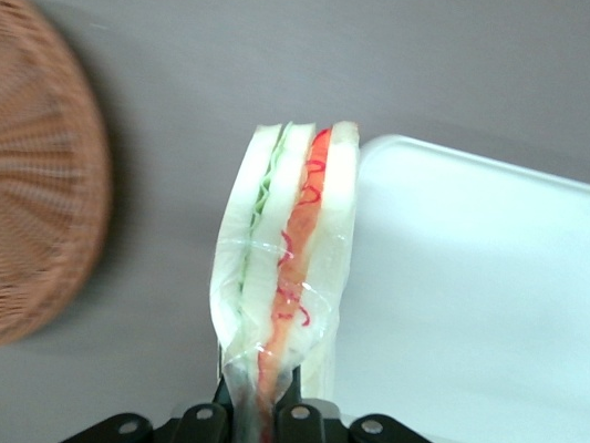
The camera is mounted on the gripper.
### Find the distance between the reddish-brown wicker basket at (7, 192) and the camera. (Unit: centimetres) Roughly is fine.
35

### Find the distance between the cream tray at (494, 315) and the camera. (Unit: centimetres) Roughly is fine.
35

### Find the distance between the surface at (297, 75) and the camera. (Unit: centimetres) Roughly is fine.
34

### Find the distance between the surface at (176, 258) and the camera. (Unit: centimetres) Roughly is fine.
36

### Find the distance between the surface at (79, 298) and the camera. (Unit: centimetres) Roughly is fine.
38

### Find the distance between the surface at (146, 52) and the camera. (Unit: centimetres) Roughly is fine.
34

